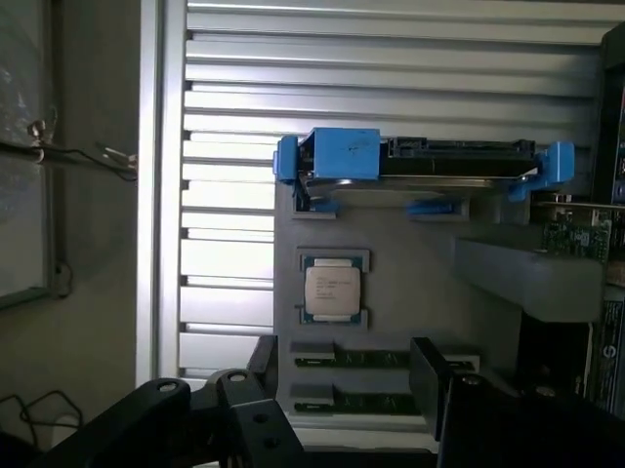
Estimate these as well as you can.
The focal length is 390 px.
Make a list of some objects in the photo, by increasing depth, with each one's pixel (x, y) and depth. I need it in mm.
- green circuit board: [563, 238]; 259 mm
- green circuit board: [360, 359]; 298 mm
- green circuit board: [344, 402]; 303 mm

